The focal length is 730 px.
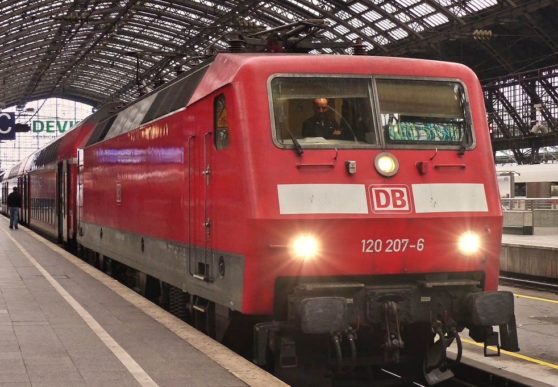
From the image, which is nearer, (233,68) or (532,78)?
(233,68)

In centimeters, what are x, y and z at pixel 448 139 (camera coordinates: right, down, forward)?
(165, -52, 709)

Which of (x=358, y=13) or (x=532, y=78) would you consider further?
(x=358, y=13)

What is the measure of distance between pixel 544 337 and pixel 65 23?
151 ft

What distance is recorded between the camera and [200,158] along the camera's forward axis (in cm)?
759

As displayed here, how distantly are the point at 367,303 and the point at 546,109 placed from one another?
125ft

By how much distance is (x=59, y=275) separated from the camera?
13727 mm

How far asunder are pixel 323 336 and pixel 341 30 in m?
41.3

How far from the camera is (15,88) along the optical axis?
76518 millimetres

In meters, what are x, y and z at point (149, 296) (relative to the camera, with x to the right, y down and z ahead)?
(-2.00, 1.59, 11.29)

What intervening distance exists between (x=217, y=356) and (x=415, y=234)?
2.23 m

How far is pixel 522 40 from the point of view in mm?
38873

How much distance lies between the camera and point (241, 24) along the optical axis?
1091 cm

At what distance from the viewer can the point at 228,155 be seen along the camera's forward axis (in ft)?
22.4

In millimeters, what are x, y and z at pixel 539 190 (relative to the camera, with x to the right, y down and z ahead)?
(12859, -141, 36001)

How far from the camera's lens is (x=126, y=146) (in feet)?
37.5

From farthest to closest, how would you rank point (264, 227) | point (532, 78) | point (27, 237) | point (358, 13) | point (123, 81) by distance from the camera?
point (123, 81), point (358, 13), point (532, 78), point (27, 237), point (264, 227)

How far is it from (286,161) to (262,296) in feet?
3.97

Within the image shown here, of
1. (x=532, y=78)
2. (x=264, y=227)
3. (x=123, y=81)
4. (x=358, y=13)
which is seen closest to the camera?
(x=264, y=227)

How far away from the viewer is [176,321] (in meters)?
8.67

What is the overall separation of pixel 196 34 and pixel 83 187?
3547 cm

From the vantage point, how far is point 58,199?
68.6ft
